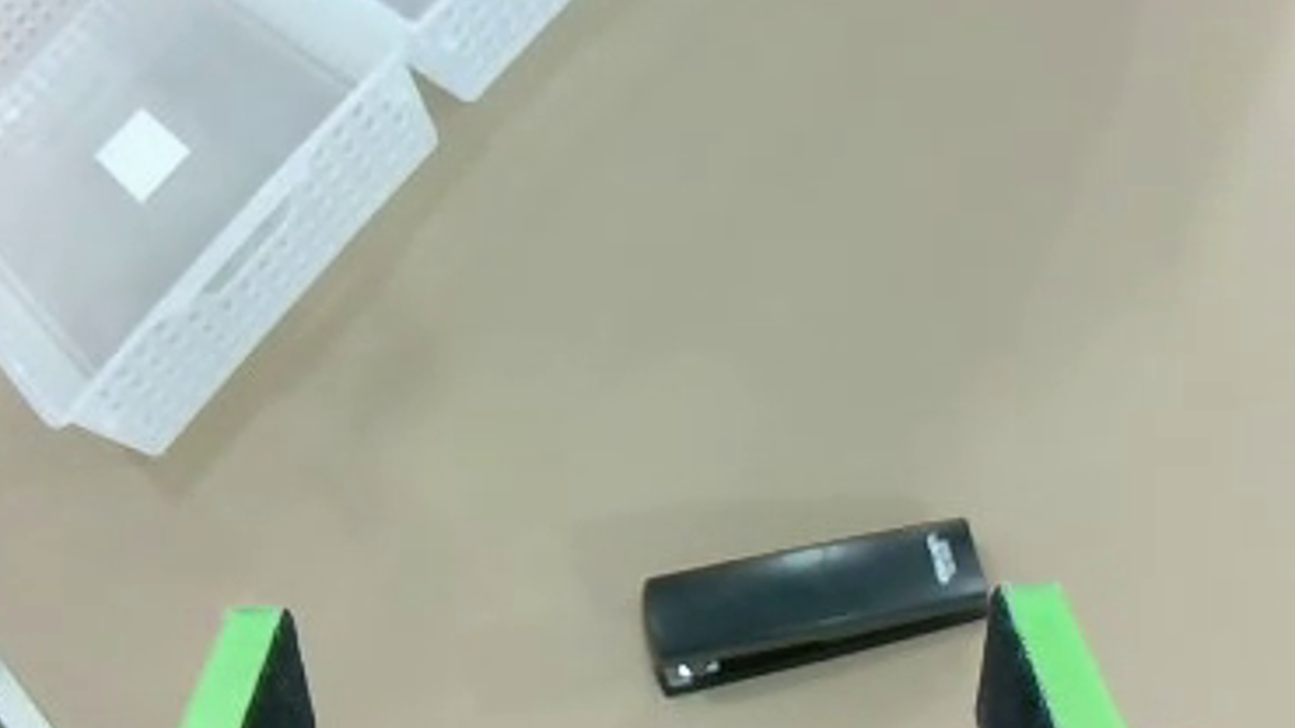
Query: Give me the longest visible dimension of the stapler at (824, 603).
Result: 11.4 cm.
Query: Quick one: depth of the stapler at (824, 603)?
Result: 40.2 cm.
